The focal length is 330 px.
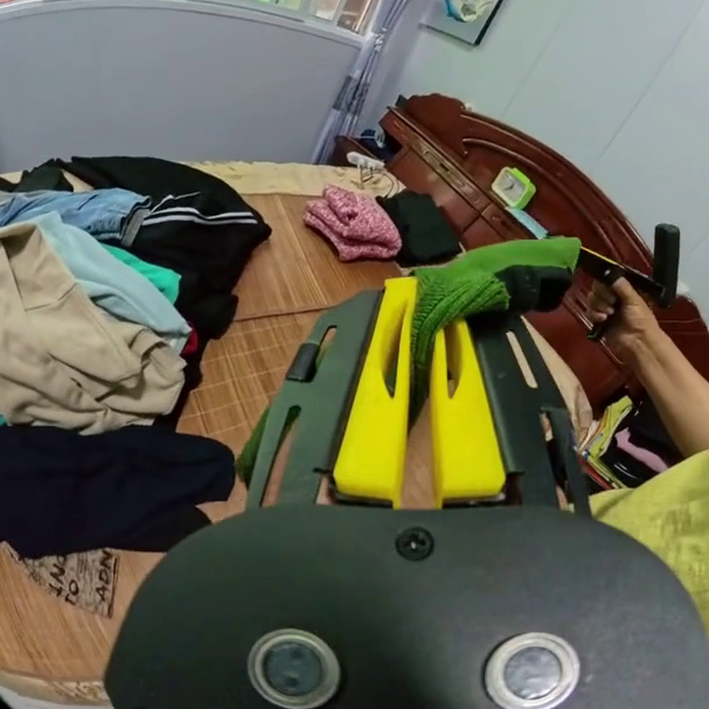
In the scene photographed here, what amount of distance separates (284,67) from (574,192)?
1829 millimetres

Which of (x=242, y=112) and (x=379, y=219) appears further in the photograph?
(x=242, y=112)

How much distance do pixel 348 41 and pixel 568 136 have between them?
156.2cm

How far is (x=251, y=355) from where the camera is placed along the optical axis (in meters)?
0.808

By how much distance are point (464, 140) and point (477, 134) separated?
0.289ft

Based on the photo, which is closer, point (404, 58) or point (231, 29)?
point (231, 29)

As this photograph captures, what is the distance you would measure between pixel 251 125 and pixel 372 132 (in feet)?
2.719

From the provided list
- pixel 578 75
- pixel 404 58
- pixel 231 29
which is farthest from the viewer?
pixel 404 58

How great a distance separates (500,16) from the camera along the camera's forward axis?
0.966 metres

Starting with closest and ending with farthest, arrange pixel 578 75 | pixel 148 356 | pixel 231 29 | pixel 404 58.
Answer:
1. pixel 148 356
2. pixel 578 75
3. pixel 231 29
4. pixel 404 58

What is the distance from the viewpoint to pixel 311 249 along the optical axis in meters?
1.108

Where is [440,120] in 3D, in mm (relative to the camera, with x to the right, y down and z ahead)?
(461, -1328, 1513)

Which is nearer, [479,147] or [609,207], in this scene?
[609,207]

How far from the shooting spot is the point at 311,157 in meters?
2.147

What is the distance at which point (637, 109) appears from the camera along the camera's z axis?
0.695m

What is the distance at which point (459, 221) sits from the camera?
4.576ft

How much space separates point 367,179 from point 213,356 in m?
1.248

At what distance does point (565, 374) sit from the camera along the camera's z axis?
108.8 cm

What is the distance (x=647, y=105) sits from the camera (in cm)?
65.3

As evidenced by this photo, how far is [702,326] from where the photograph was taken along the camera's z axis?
0.736 metres

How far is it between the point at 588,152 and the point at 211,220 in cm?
143.4

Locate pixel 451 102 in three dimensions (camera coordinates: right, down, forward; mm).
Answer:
(509, -1414, 1428)

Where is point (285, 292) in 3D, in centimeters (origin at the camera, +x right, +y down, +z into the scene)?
(-20.7, -17.7, 95.8)
